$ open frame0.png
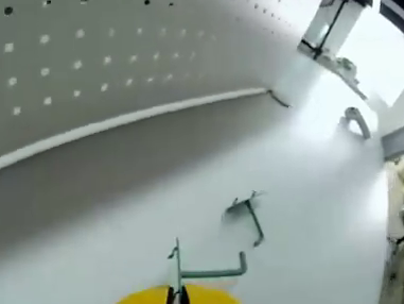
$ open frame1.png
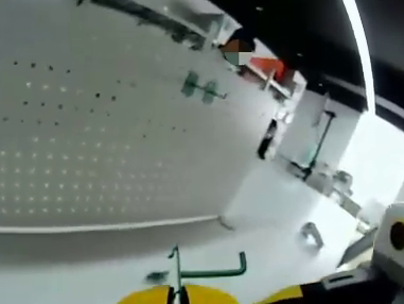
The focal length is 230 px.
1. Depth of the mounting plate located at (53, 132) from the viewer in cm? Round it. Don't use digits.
twenty-seven centimetres
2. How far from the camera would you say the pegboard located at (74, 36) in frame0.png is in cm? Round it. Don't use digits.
thirteen centimetres
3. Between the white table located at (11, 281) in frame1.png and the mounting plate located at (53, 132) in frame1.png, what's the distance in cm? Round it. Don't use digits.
twenty-three centimetres
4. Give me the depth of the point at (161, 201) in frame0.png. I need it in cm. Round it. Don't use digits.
eighteen centimetres
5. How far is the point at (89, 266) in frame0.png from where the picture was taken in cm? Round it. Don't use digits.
twelve centimetres
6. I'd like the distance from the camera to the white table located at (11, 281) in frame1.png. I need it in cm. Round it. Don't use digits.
nineteen centimetres
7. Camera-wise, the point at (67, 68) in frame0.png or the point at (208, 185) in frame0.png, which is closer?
the point at (67, 68) in frame0.png
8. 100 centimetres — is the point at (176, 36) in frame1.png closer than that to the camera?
no
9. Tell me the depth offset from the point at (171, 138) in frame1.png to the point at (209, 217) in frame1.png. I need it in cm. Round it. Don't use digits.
twenty-one centimetres
